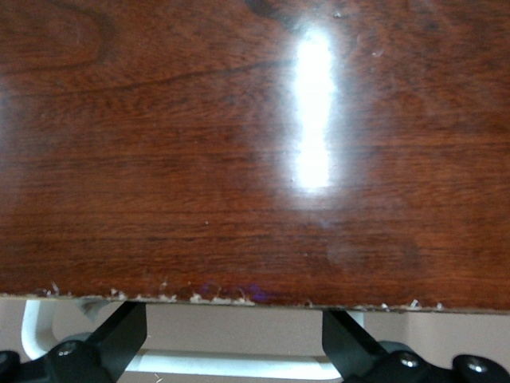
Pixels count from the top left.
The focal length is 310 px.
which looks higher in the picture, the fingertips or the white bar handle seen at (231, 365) the fingertips
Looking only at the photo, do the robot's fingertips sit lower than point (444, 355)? no
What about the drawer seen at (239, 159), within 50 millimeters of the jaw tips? no
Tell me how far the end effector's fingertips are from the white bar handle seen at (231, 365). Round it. roughly 3 centimeters
